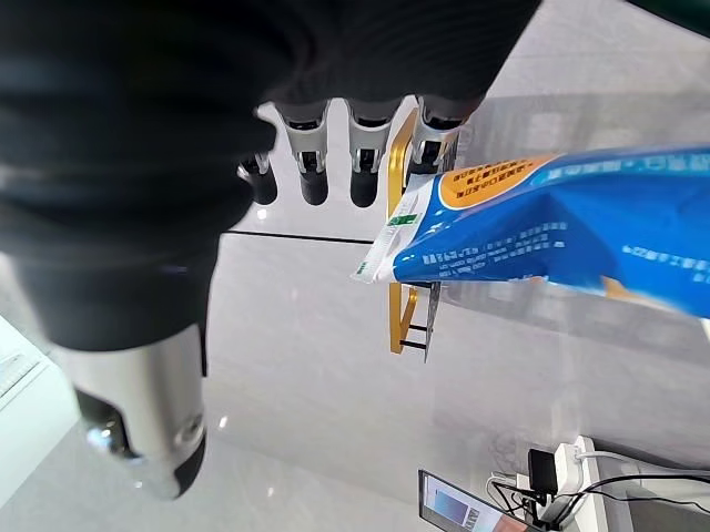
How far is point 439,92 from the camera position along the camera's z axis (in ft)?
0.300

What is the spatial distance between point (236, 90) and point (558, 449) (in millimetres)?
926

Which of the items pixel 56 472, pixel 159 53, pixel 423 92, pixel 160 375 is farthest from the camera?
pixel 56 472

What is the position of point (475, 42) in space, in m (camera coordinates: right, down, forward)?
(0.028, -0.048, 0.071)

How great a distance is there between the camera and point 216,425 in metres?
1.228

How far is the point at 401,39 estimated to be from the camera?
7.3cm

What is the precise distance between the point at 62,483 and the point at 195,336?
161.6 centimetres

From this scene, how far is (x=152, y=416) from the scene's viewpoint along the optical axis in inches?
2.83

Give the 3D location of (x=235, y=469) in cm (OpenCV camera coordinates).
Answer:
(-34.6, 63.4, 119.7)

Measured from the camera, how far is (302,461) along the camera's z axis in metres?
1.191

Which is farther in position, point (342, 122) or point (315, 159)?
point (342, 122)

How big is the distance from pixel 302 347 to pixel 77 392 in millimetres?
844

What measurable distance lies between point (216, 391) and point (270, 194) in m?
1.038

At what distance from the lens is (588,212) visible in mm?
105

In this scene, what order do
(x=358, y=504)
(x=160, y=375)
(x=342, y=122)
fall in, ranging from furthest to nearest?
(x=358, y=504) → (x=342, y=122) → (x=160, y=375)

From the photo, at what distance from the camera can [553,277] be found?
0.379 ft

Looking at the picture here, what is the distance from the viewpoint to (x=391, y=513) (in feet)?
3.550

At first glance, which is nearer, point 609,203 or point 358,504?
point 609,203

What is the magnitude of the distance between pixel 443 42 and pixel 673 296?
0.257 feet

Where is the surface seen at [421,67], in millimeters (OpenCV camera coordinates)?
(19, -50, 81)

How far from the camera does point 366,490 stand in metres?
1.145

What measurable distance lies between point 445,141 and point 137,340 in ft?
0.424

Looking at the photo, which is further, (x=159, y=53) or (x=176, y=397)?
(x=176, y=397)
